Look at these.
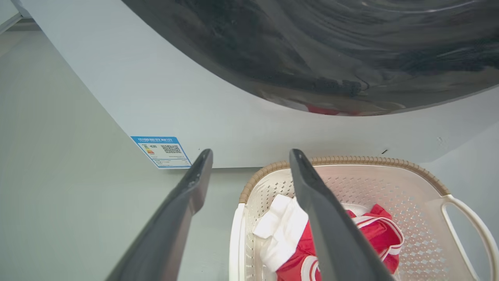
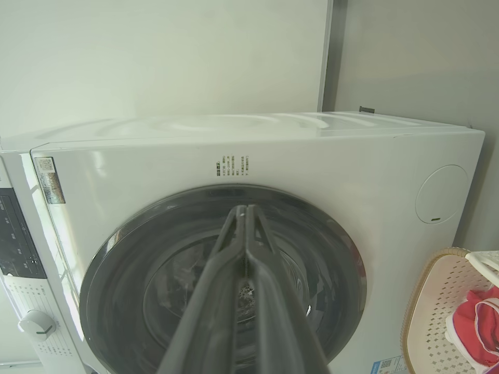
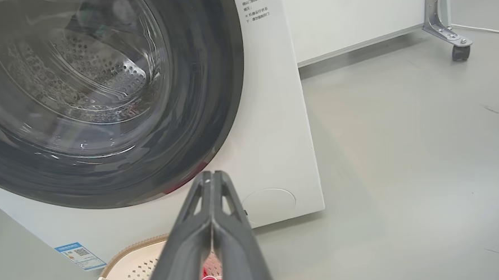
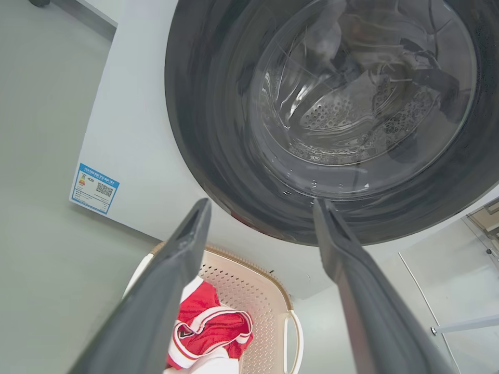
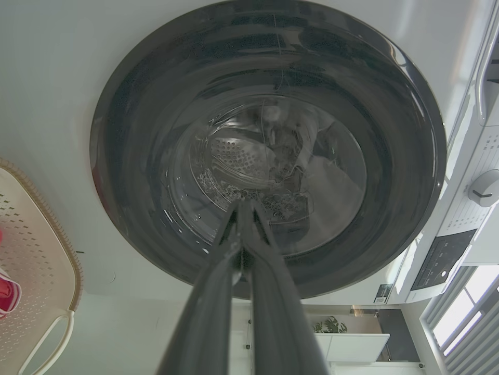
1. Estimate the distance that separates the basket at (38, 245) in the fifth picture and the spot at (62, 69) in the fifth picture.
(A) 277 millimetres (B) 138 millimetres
(A) 277 millimetres
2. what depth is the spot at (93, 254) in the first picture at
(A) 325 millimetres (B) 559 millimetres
(A) 325 millimetres
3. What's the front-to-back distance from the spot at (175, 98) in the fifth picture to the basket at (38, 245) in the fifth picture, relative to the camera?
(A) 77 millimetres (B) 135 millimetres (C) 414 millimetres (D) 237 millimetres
(A) 77 millimetres
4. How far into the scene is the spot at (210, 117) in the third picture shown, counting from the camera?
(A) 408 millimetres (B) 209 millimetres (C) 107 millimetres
(A) 408 millimetres
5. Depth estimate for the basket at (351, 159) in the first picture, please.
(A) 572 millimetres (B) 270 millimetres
(B) 270 millimetres
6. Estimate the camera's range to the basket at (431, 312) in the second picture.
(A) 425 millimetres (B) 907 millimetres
(A) 425 millimetres
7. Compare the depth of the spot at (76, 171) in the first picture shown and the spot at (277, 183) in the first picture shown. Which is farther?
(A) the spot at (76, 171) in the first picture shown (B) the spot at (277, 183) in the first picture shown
(A) the spot at (76, 171) in the first picture shown
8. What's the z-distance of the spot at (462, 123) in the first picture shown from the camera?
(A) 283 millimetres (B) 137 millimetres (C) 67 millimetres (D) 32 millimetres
(A) 283 millimetres
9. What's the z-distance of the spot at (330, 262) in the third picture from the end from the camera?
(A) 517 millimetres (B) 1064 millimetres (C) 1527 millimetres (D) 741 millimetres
(A) 517 millimetres
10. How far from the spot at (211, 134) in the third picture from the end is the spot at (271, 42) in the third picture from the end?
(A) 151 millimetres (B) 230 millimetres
(A) 151 millimetres
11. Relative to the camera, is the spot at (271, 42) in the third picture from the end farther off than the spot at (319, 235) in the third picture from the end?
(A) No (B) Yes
(A) No
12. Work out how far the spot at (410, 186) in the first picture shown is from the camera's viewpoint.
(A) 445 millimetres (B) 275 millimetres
(B) 275 millimetres
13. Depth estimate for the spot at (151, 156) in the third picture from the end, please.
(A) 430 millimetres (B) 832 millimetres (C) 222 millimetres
(A) 430 millimetres
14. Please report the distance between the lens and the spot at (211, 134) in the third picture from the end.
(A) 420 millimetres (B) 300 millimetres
(A) 420 millimetres
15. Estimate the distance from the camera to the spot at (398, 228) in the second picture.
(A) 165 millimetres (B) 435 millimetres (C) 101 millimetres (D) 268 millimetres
(B) 435 millimetres
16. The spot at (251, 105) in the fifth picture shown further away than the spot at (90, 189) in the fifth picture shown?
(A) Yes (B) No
(B) No
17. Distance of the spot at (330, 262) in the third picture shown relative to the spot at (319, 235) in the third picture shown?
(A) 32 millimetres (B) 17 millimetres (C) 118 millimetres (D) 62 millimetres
(D) 62 millimetres
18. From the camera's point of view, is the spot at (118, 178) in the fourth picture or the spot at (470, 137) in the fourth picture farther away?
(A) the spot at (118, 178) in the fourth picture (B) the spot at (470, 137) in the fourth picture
(A) the spot at (118, 178) in the fourth picture
